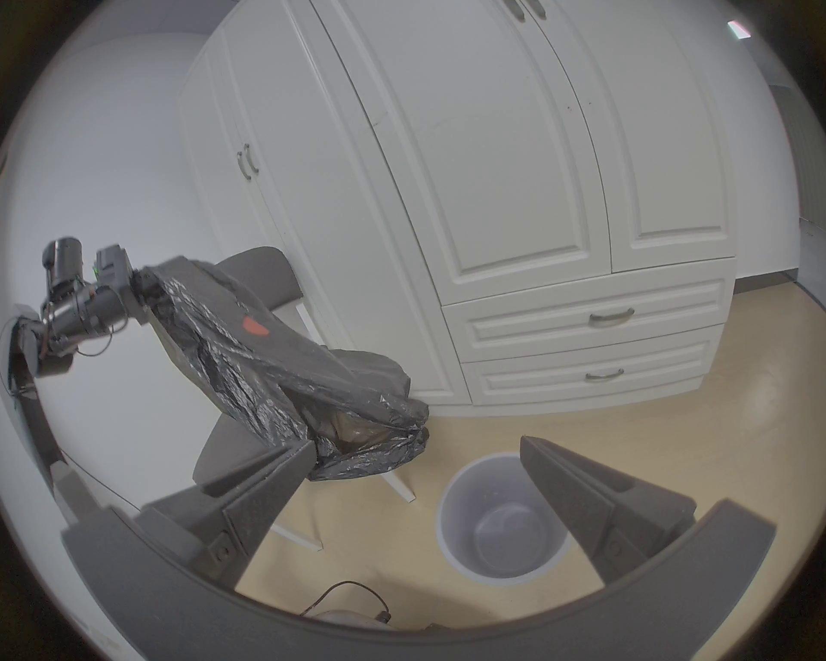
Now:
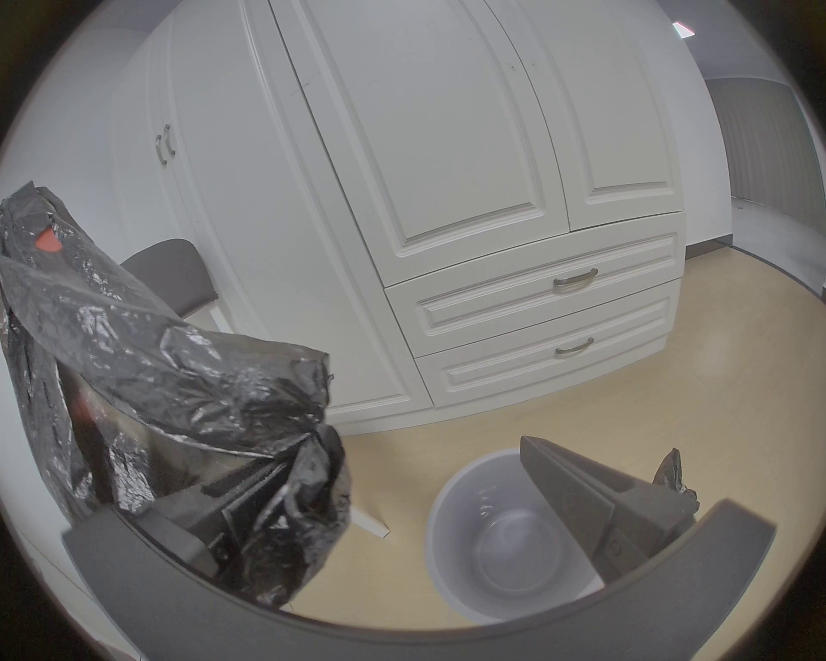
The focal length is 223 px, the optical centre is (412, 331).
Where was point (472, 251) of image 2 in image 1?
[518, 284]
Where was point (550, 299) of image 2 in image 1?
[585, 331]
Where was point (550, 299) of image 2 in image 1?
[586, 331]
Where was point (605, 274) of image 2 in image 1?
[643, 314]
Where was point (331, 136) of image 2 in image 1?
[401, 176]
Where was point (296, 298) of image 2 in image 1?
[368, 304]
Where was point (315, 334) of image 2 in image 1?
[381, 333]
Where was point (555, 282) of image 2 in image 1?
[592, 317]
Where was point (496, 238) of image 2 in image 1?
[540, 275]
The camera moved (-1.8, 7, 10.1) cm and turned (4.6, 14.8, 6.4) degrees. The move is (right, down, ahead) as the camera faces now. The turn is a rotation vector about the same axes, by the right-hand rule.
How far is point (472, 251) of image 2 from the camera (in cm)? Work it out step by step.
Same point in image 1: (518, 284)
Lens distortion: small
With the camera's turn undone = (518, 284) rotated by (-4.6, -14.8, -6.4) degrees = (449, 298)
Parallax in y = 298 - 251 = 47 px
Pixels from centre = 298 - 331 = -33 px
Depth = (focal length * move down - pixels from centre * move ahead) / parallax = (223 * 7 - (-33) * 10.1) / 47 = (1561 - (-333.3)) / 47 = 1894.3 / 47 = 40.3 cm
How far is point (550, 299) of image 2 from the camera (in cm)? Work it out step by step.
Same point in image 1: (586, 331)
Lens distortion: too large to triangulate
Depth ~ 43.7 cm
